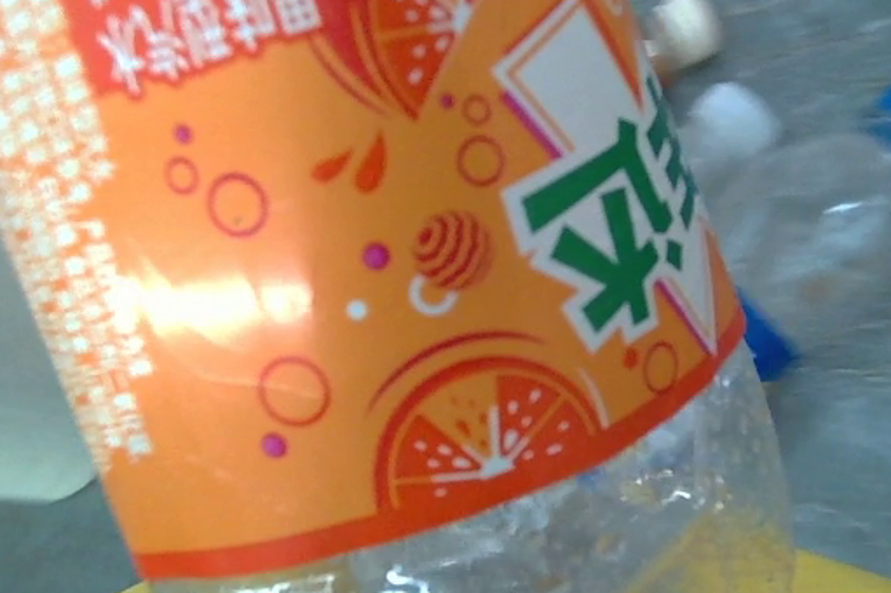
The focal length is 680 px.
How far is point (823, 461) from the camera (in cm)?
23.7
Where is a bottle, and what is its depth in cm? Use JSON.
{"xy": [367, 290], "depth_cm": 5.4}
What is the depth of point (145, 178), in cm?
5.2
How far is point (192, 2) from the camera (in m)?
0.05
